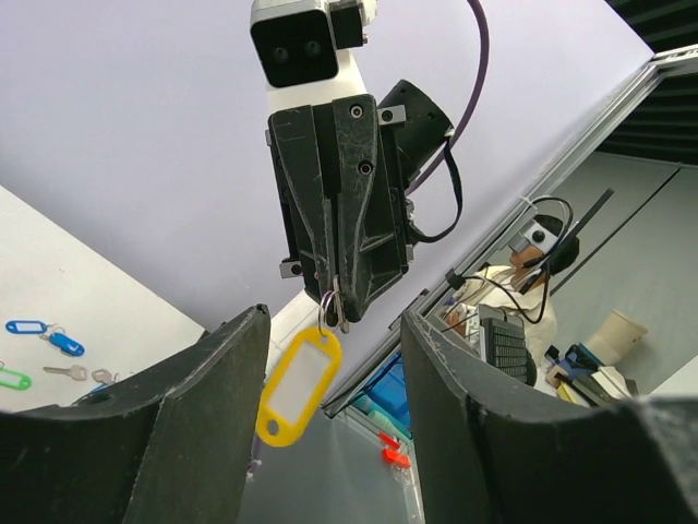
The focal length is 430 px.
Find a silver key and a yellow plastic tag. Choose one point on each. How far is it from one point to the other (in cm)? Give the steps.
Silver key: pixel (76, 371), depth ~ 57.4 cm
Yellow plastic tag: pixel (307, 370), depth ~ 16.3 cm
Gap in the image plane ~ 36.4 cm
Depth gap = 57.4 - 16.3 = 41.1 cm
Distance = sqrt(gap in the image plane**2 + depth gap**2) = sqrt(36.4**2 + 41.1**2) = 54.9 cm
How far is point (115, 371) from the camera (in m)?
0.62
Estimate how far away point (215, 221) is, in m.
0.85
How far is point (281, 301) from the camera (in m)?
0.90
